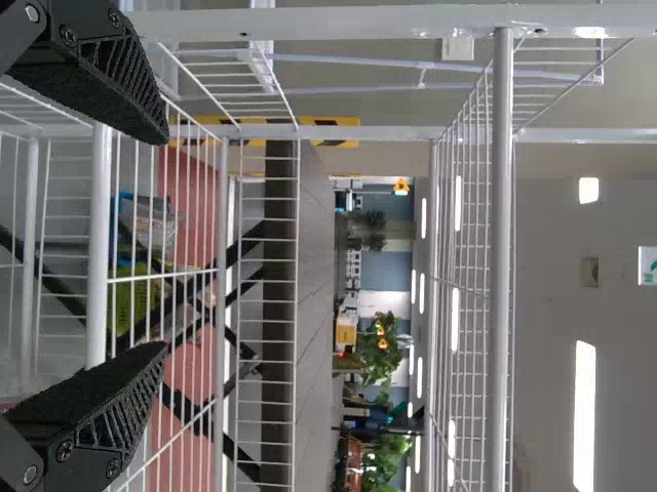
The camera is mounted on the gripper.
Input: What's the camera depth reading for the surface at (639, 219)?
1: 362 cm
2: 224 cm
3: 138 cm
Output: 2: 224 cm
Input: does the camera sit more than 30 cm from the surface at (541, 134)
1: Yes
2: No
Output: 1: Yes
Input: Give me the range from the camera to the surface at (578, 259).
1: 237 cm
2: 1256 cm
3: 413 cm
4: 720 cm
Output: 1: 237 cm
